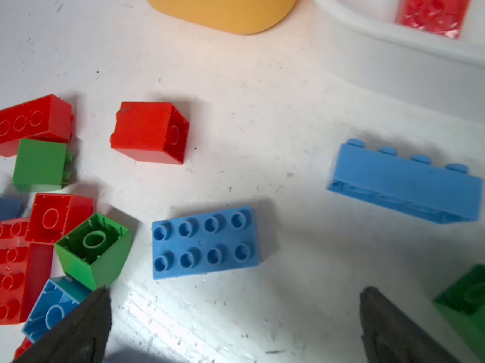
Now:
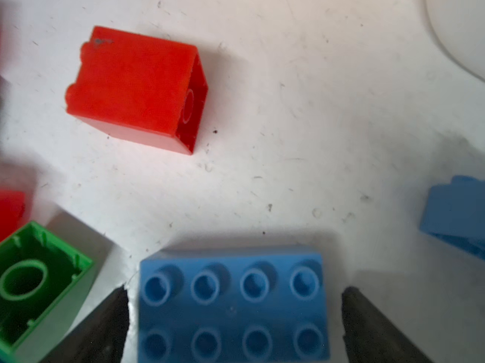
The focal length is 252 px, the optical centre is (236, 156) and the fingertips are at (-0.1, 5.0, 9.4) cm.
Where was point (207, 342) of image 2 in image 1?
[186, 258]
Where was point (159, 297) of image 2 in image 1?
[161, 238]
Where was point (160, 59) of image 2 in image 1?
[154, 112]
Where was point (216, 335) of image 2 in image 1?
[191, 254]
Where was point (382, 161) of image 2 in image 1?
[299, 150]
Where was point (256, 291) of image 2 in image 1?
[212, 228]
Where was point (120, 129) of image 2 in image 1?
[138, 154]
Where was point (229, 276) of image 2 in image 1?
[198, 223]
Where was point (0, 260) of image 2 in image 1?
[83, 232]
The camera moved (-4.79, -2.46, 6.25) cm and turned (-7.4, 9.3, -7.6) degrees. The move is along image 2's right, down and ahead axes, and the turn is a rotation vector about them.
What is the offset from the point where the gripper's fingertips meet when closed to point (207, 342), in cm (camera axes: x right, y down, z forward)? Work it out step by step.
In image 1: (186, 258)
Lens distortion: small
Corrected for the turn = (186, 258) rotated by (7.4, -9.3, 7.6) degrees = (134, 216)
Shift in y = 216 - 342 = -126 px
Pixels from centre = 216 - 156 = 60 px
Depth = (focal length · move down - pixels from centre · move ahead) / shift = (252 · (-2.46) - 60 · 6.25) / (-126) = (-619.92 - 375) / (-126) = -994.92 / (-126) = 7.9 cm
Right of the camera ≈ -0.9 cm
Down from the camera ≈ 5.5 cm
Offset = (right, down, depth) - fingertips = (-0.9, 5.5, 7.9) - (-0.1, 5.0, 9.4) = (-0.8, 0.5, -1.5) cm
Would the fingertips close on that exact spot? yes
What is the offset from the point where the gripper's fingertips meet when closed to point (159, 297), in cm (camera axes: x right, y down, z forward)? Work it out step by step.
In image 1: (161, 238)
Lens distortion: small
Corrected for the turn = (161, 238) rotated by (7.4, -9.3, 7.6) degrees = (108, 194)
Shift in y = 194 - 297 = -103 px
Pixels from centre = 194 - 156 = 38 px
Depth = (focal length · move down - pixels from centre · move ahead) / shift = (252 · (-2.46) - 38 · 6.25) / (-103) = (-619.92 - 237.5) / (-103) = -857.42 / (-103) = 8.3 cm
Right of the camera ≈ -2.5 cm
Down from the camera ≈ 4.4 cm
Offset = (right, down, depth) - fingertips = (-2.5, 4.4, 8.3) - (-0.1, 5.0, 9.4) = (-2.4, -0.6, -1.1) cm
Would the fingertips close on that exact spot? maybe
